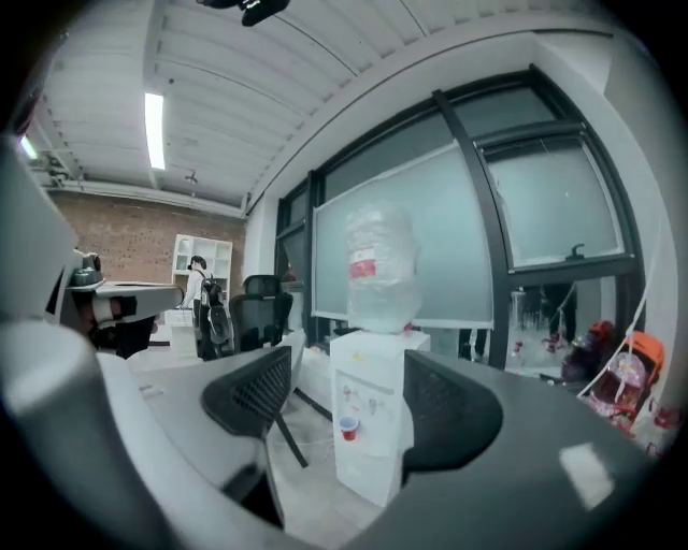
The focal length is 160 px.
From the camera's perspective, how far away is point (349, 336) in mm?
590

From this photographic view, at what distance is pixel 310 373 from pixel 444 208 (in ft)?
5.297

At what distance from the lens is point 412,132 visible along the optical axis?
114.6 centimetres

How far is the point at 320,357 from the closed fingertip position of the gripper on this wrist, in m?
1.577

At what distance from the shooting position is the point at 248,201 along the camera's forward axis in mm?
2748

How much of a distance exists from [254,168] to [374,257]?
2654 millimetres

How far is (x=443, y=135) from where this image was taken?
37.90 inches

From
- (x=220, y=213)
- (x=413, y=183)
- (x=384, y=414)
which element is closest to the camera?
(x=384, y=414)

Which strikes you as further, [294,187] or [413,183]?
[294,187]

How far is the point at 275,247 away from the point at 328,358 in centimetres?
186.0

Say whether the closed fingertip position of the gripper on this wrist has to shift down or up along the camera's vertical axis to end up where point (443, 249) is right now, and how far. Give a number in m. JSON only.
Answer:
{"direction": "up", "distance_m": 0.194}

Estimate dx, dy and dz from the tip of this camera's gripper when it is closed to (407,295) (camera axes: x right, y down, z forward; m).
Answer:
(0.208, 0.027, 0.403)

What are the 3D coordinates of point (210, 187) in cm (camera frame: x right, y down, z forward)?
(-247.6, -153.0, 220.4)

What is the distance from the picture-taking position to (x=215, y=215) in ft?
8.446

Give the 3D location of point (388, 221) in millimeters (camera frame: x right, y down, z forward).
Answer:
(140, -168, 519)

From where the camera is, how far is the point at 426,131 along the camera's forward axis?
105.7 centimetres

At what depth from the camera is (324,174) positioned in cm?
193.9

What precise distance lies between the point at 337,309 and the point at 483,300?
47.48 inches

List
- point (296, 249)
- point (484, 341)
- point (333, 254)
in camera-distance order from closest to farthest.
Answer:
point (484, 341) < point (333, 254) < point (296, 249)

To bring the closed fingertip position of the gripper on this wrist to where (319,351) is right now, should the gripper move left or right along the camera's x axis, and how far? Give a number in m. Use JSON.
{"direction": "left", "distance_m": 0.271}

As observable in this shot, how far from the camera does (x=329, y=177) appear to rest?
1.913 m

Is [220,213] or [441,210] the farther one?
[220,213]

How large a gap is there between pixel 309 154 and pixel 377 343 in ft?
6.812

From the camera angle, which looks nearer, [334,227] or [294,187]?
[334,227]

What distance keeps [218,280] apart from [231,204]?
5.369 feet

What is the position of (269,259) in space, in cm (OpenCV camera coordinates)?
(-120.7, -19.2, 236.2)

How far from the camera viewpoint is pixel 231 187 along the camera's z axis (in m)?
2.372
